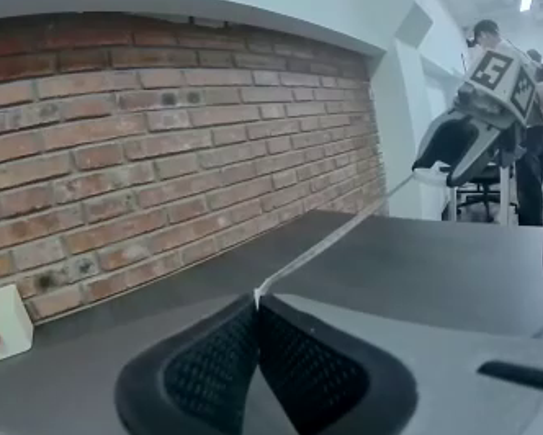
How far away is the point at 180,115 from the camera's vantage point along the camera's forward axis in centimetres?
58.6

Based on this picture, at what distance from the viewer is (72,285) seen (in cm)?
46.1

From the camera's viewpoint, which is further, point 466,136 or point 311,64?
point 311,64

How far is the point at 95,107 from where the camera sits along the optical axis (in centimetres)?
44.8

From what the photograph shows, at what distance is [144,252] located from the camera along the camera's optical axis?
0.566m

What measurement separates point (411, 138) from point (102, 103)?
1392 mm

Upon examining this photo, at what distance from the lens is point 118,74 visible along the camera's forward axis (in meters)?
0.465

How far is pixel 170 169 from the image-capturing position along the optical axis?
0.589 meters

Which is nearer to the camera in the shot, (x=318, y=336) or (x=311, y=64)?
(x=318, y=336)

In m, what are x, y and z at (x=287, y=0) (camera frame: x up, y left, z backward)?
(0.680, -0.059, -0.603)

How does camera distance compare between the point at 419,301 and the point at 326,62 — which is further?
the point at 326,62

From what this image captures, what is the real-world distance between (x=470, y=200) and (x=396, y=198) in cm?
179.3

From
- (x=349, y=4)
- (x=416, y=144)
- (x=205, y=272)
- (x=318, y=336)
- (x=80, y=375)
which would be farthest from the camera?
(x=416, y=144)

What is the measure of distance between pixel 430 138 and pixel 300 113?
2.094 feet

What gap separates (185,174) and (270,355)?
58.7cm

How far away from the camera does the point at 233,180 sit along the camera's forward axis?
714 millimetres

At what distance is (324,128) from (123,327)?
0.959 metres

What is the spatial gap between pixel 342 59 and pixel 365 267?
1.044m

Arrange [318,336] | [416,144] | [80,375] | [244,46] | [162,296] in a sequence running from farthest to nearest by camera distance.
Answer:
[416,144] → [244,46] → [162,296] → [80,375] → [318,336]

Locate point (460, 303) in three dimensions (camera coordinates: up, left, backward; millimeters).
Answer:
(-145, -298, -341)

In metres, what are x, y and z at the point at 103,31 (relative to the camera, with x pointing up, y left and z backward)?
(0.438, 0.406, -0.417)

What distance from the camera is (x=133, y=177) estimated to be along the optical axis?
530 millimetres

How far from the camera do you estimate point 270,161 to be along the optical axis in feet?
2.629
